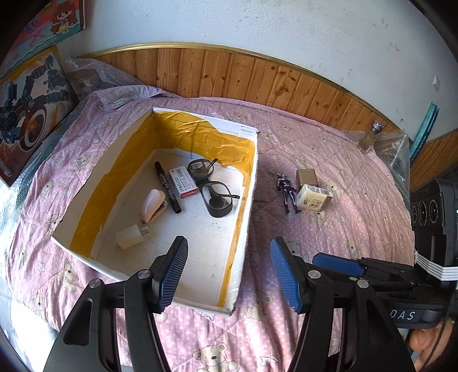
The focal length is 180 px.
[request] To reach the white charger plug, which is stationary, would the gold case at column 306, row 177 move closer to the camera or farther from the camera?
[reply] Closer.
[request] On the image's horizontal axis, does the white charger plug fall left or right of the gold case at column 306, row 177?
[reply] Left.
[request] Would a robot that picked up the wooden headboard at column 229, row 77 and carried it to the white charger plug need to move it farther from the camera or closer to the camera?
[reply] Closer.
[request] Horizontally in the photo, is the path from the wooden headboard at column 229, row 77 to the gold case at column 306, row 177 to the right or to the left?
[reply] Right.
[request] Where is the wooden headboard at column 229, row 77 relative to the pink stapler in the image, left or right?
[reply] Right.
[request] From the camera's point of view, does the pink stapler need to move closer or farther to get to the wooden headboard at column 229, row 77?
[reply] Farther.
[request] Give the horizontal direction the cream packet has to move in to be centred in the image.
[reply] Left.
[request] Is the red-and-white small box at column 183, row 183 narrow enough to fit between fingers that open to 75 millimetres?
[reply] Yes.
